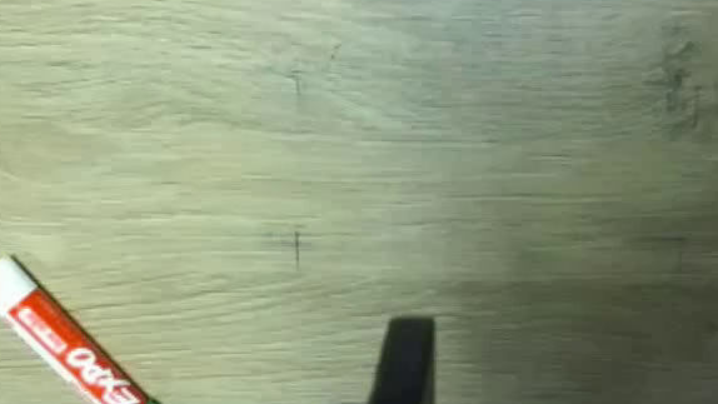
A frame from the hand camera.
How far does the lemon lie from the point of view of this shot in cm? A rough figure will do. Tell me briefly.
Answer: I can't see the lemon here.
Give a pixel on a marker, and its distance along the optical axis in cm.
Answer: (x=80, y=358), 39 cm
